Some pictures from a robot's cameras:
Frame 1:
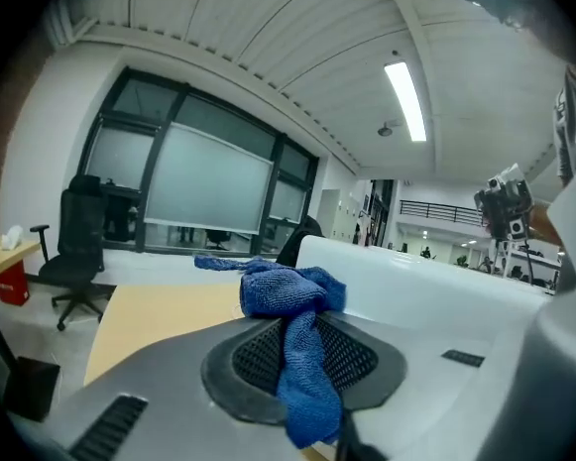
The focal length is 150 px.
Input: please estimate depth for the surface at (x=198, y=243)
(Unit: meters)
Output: 2.09 m
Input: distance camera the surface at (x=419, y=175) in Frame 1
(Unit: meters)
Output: 2.49 m
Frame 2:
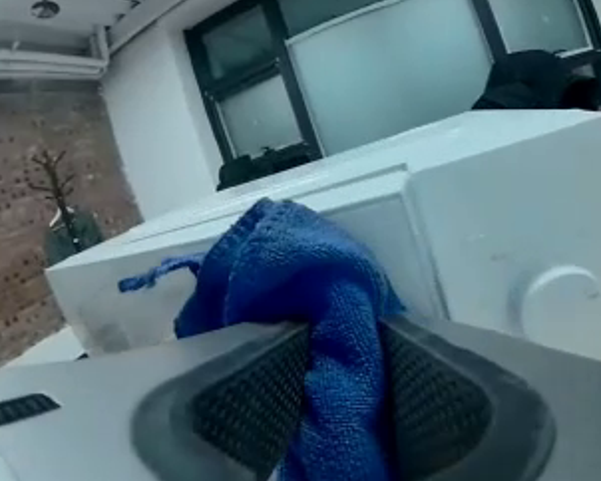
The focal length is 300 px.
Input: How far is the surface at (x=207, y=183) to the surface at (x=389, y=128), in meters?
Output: 1.75 m
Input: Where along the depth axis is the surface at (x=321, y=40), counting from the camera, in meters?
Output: 2.29 m
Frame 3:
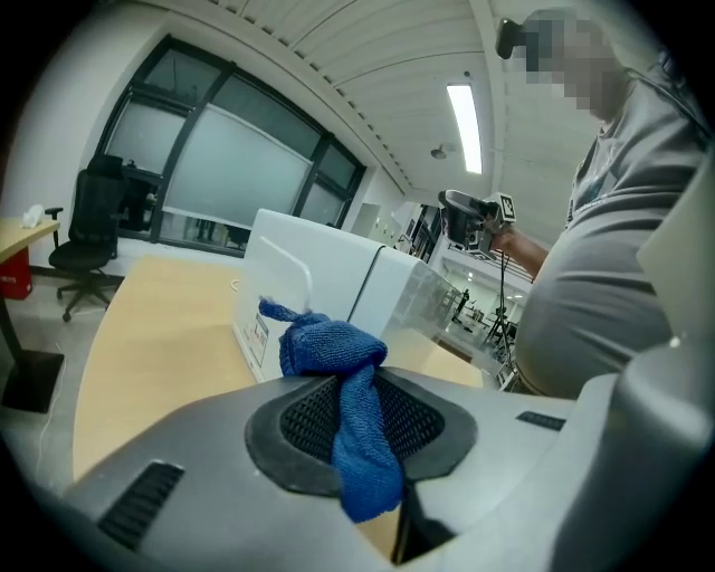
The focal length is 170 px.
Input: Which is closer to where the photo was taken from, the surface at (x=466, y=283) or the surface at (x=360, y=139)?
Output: The surface at (x=360, y=139)
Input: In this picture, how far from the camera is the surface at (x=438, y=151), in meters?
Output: 1.66 m
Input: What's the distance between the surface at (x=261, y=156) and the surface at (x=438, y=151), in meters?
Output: 2.27 m
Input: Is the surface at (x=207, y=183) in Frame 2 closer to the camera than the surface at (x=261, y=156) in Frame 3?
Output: No
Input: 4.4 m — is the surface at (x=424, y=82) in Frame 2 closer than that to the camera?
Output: Yes
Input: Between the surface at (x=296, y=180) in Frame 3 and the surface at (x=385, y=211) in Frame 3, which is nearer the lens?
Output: The surface at (x=296, y=180) in Frame 3
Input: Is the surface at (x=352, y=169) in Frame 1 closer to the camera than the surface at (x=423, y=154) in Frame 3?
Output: No
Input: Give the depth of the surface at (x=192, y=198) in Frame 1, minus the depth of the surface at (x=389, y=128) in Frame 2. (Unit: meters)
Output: -0.50 m
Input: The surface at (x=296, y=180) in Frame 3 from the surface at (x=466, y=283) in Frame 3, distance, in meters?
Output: 9.23 m
